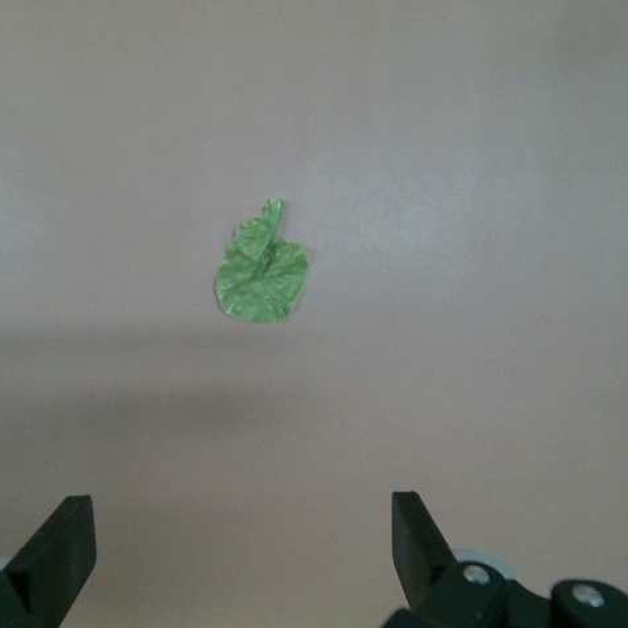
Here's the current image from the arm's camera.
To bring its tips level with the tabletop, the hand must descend 0.452 meters.
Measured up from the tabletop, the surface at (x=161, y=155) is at 0.000 meters.
